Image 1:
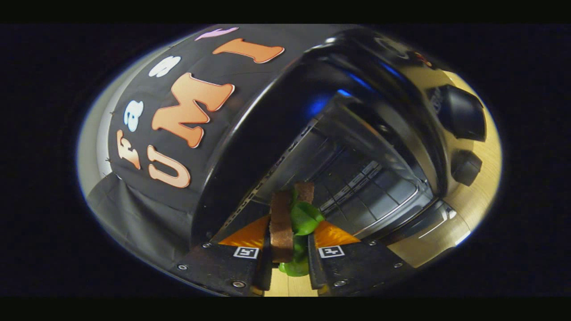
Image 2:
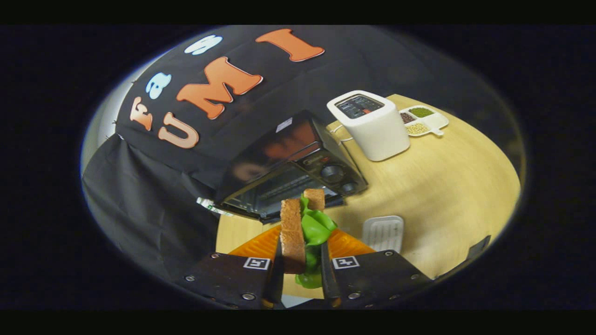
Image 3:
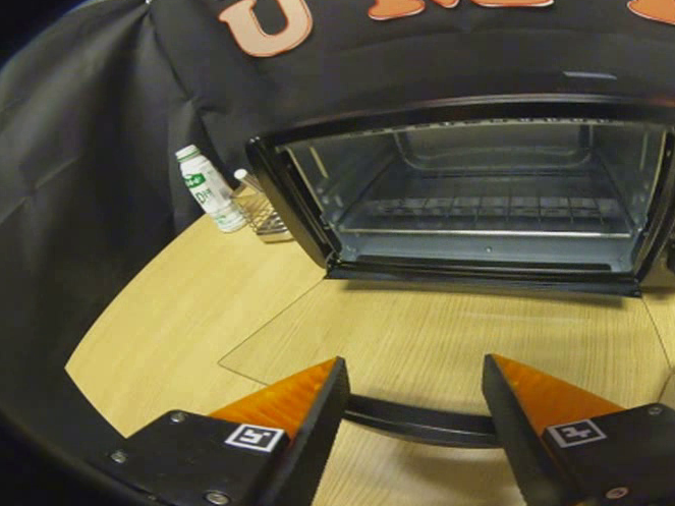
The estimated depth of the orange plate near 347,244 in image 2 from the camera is 0.10m.
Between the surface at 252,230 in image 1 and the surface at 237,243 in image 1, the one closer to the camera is the surface at 237,243 in image 1.
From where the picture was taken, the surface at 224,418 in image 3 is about 0.10m away.
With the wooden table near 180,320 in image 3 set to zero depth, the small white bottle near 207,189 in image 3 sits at 0.15m.
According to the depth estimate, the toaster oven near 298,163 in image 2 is 0.23m from the camera.
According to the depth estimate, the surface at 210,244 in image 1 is 0.07m from the camera.
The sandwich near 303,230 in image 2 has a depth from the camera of 0.11m.
